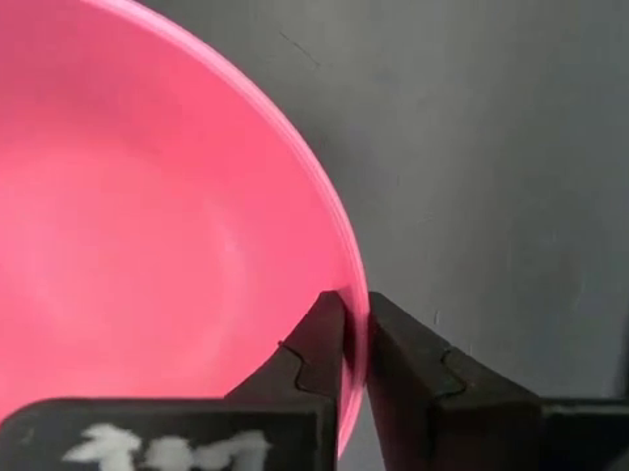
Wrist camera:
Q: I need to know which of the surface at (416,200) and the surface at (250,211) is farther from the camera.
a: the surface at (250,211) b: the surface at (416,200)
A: b
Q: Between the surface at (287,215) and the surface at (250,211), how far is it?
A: 0.6 in.
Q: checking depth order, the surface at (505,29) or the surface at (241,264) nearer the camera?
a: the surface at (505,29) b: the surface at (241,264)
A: b
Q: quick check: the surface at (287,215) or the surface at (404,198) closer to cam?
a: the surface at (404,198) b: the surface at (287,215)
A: b
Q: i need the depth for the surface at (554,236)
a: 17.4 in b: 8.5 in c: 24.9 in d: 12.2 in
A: d
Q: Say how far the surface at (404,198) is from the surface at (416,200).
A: 0.3 in.
